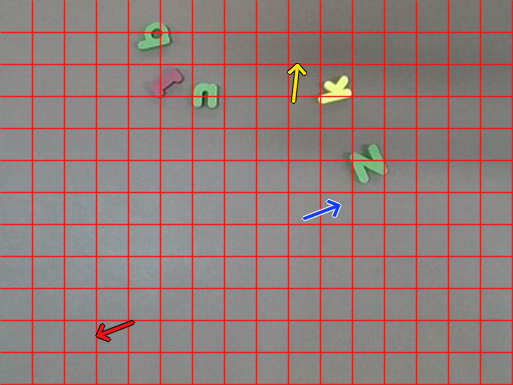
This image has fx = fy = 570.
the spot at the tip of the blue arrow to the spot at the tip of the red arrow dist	10.3 inches
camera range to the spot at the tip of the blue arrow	22.2 inches
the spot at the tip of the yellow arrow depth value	22.2 inches
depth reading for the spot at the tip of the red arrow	21.7 inches
